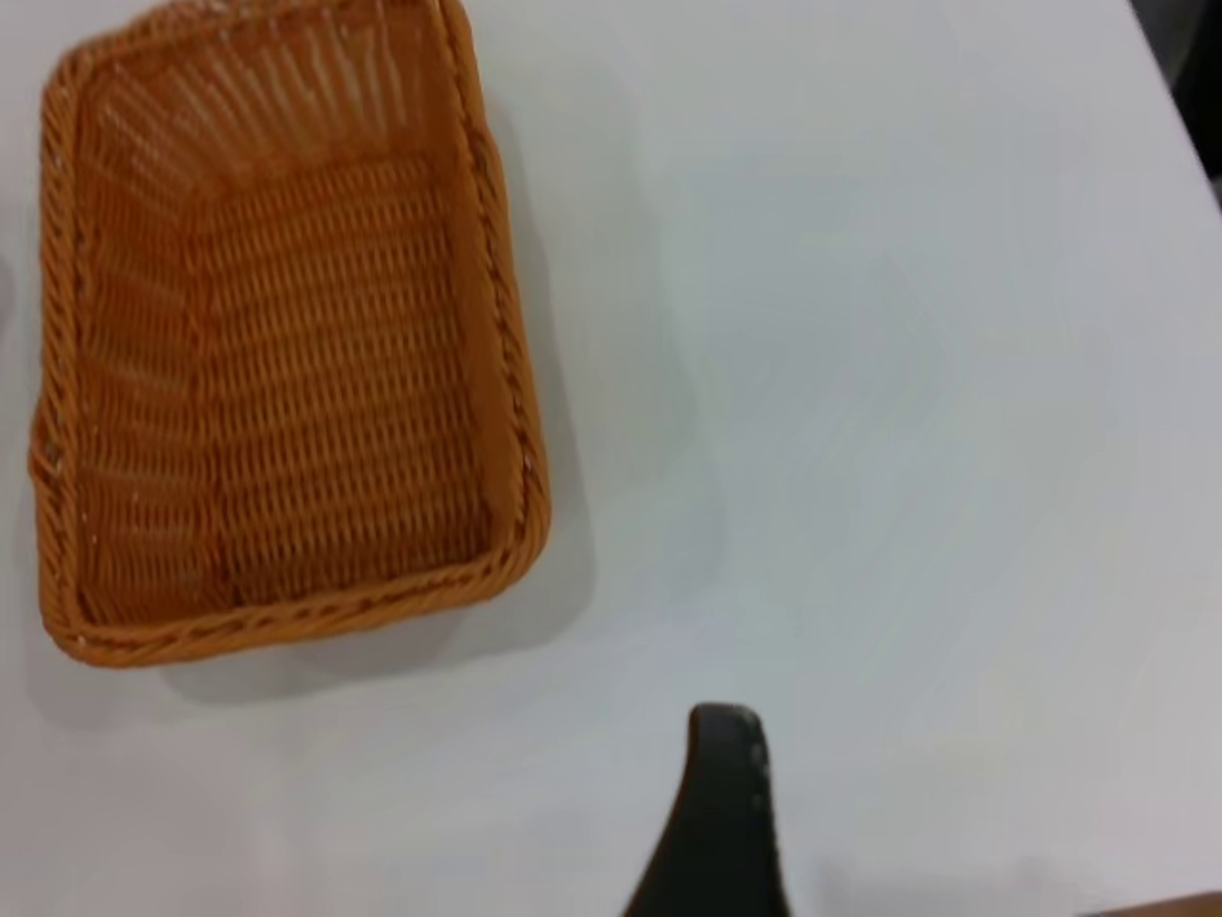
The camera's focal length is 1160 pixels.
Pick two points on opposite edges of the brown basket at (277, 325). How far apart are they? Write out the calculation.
Real size ≈ 19.9 cm
Edge pixels: (44, 343), (520, 304)
Size in the image = √((520 − 44)² + (343 − 304)²) = 478 px
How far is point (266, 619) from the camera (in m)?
0.424
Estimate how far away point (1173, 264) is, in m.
0.529
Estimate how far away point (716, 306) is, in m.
0.547
